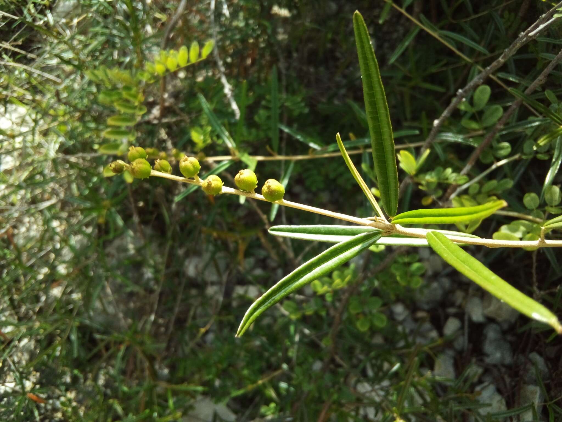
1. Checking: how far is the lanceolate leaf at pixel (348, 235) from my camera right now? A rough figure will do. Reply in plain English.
Approximately 16 cm.
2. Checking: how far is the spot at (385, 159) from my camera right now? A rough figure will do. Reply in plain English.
Approximately 15 cm.
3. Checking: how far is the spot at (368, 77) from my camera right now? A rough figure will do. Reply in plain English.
Approximately 15 cm.
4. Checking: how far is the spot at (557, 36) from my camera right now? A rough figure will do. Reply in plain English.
Approximately 19 cm.
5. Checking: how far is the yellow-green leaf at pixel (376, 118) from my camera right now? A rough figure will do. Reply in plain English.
Approximately 15 cm.
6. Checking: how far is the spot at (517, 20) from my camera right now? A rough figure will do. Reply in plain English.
Approximately 21 cm.
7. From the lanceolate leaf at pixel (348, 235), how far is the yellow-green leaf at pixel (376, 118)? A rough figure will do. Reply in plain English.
About 3 cm.
